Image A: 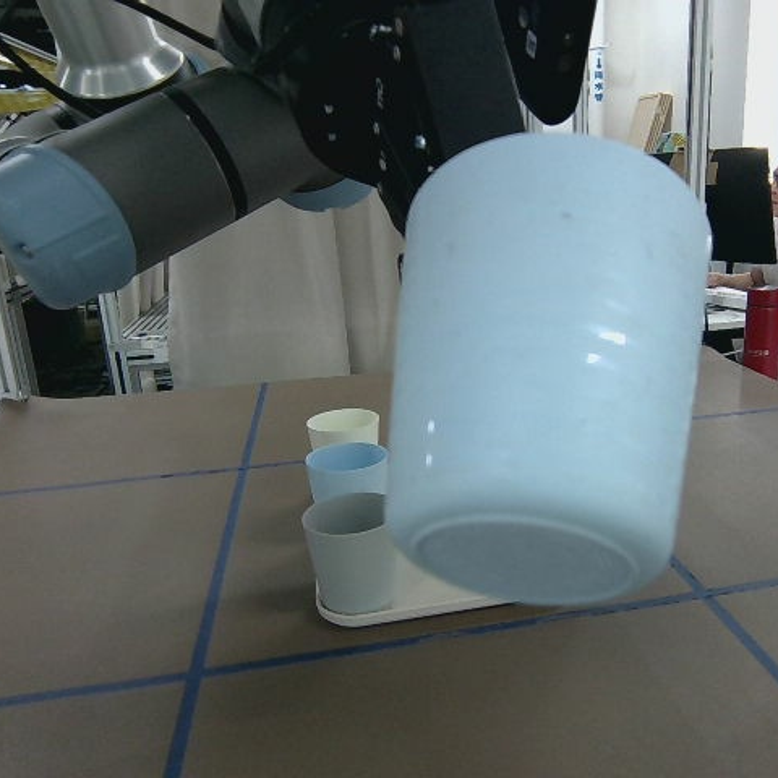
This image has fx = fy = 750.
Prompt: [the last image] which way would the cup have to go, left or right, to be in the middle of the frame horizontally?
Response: left

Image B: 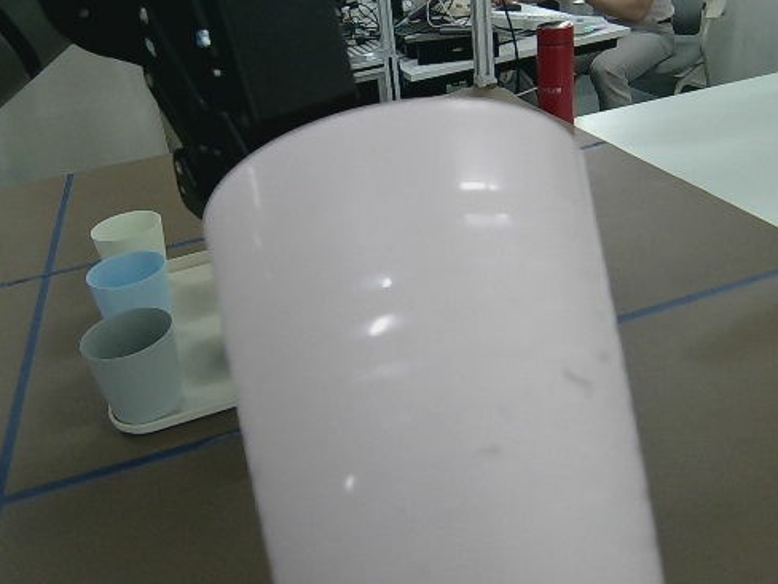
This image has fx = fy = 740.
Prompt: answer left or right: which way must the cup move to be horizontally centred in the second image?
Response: right

